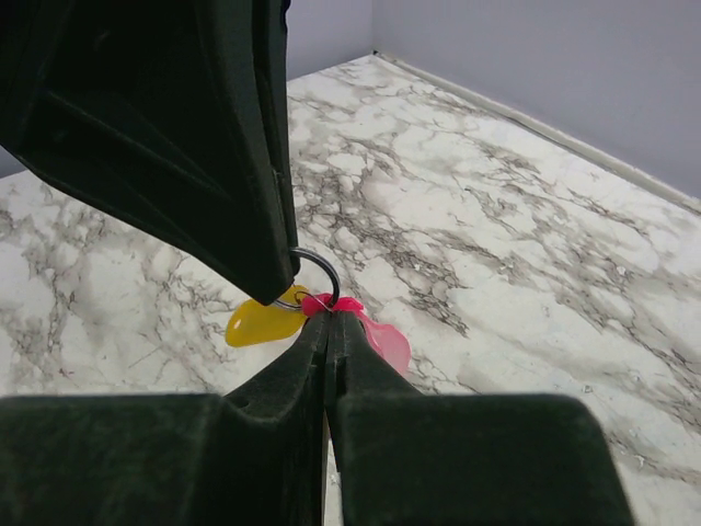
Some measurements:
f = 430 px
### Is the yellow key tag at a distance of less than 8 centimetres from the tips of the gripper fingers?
yes

